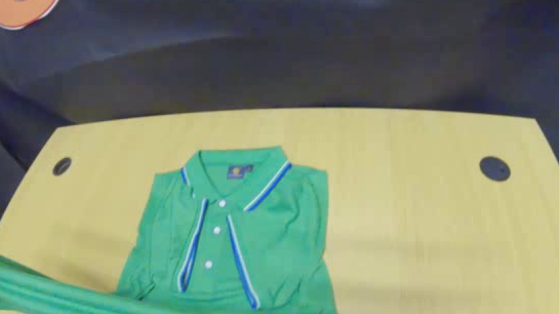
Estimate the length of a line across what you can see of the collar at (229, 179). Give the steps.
Physical span ≈ 15.0 cm
Opposite edges: (187, 182), (281, 177)
Span in pixels = √((281 − 187)² + (182 − 177)²) = 94 px
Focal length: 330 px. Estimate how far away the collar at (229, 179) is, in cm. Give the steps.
Depth = focal length × physical span ÷ span in pixels = 330 × 15.0 ÷ 94 = 52.7 cm
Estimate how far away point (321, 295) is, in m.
0.379
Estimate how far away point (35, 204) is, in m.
0.501
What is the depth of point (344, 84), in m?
0.533
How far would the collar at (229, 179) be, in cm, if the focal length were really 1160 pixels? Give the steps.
Depth = focal length × physical span ÷ span in pixels = 1160 × 15.0 ÷ 94 = 185.1 cm
